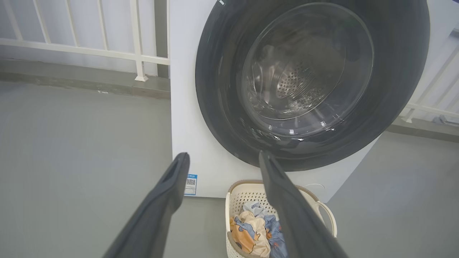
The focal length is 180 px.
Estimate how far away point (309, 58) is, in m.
0.403
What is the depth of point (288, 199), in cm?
7.4
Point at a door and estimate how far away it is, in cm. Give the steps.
Location: (215, 107)
Edges: (195, 85), (416, 85)
Size in pixels = 416 - 195 = 221 px
Actual size ≈ 46.4 cm
Distance from the camera = focal length * actual size / size in pixels = 180 * 46.4 / 221 = 37.8 cm
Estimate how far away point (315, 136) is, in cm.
46.2
